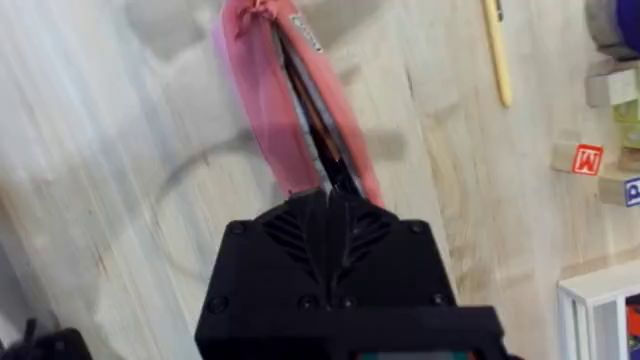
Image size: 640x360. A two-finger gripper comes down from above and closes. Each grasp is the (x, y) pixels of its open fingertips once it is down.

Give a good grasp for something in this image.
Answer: [[558, 138], [578, 178]]

